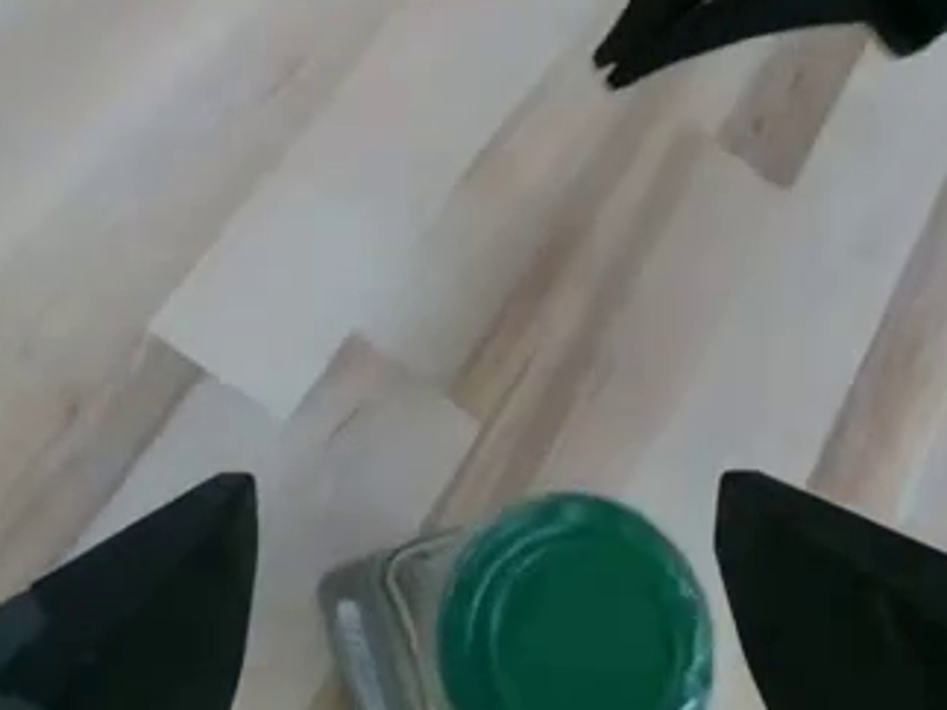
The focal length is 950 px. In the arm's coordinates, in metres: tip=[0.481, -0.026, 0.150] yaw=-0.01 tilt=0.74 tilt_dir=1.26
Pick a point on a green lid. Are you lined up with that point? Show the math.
Green lid: at (573, 608)
Going straight down, the gripper lands at: (313, 623)
Offset right in the picture ≈ 0.020 m
Offset up in the picture ≈ -0.007 m
Picture right, in the arm's axes = (cos(yaw), sin(yaw)) = (cos(-0.01), sin(-0.01)) = (1.000, -0.010)
Picture up, in the arm's axes = (-sin(yaw), cos(yaw)) = (0.010, 1.000)
Move = offset right × picture right + offset up × picture up = 0.020 × (1.000, -0.010) + (-0.007) × (0.010, 1.000) = (0.020, -0.007) m
Target = tip + move = (0.481, -0.026) + (0.020, -0.007) = (0.501, -0.033) m
Distance to move = √(0.020² + (-0.007)²) = 0.021 m
Lined up (within 0.02 m)? 0.021 ≥ 0.02, so no
